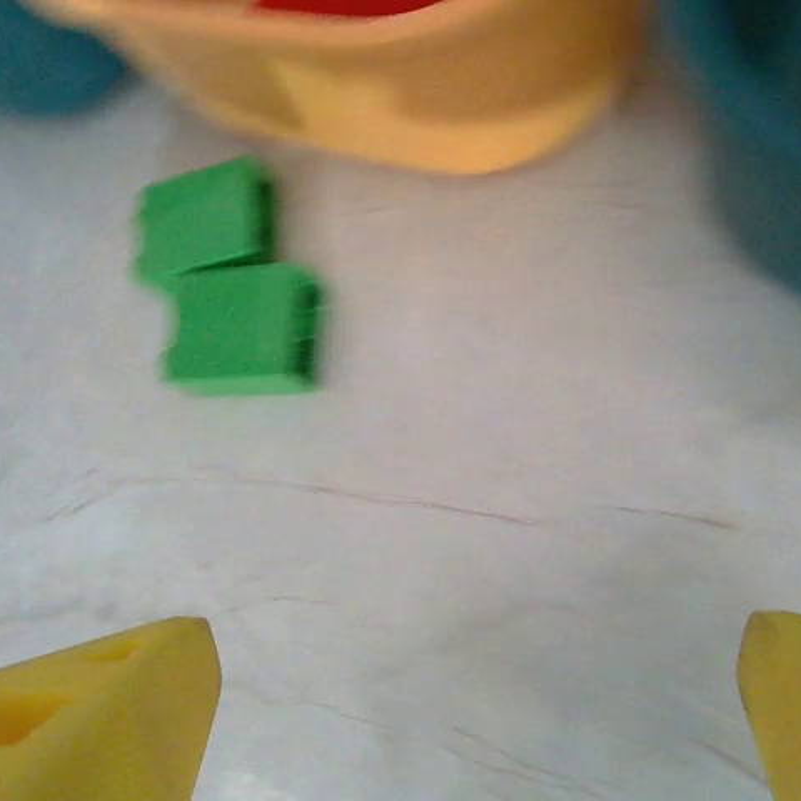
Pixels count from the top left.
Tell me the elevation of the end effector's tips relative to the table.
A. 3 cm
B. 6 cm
B
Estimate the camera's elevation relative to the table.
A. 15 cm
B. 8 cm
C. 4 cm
A
